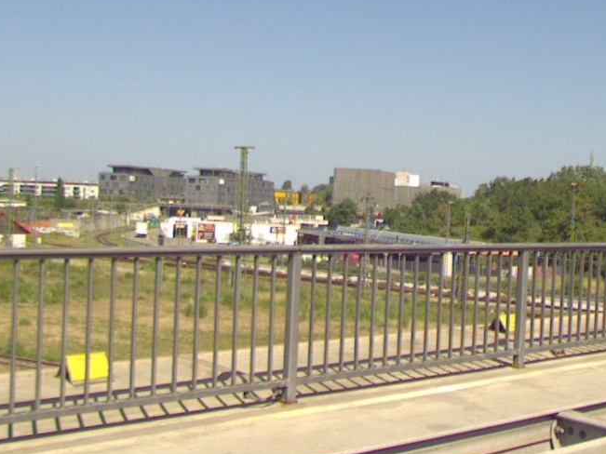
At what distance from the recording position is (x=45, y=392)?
147 ft

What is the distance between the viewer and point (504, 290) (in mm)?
7283

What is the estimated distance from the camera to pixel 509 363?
755cm

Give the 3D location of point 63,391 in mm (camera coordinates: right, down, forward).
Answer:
(-11351, 7624, 45329)

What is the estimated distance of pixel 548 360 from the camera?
7779 millimetres

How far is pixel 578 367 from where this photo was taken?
24.4 feet

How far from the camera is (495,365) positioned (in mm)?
7457

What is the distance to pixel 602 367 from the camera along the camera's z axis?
7.58 metres

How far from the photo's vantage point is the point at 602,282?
320 inches

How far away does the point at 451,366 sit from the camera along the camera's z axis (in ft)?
24.2

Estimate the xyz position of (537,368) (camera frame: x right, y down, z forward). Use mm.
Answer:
(1928, 1112, 7413)
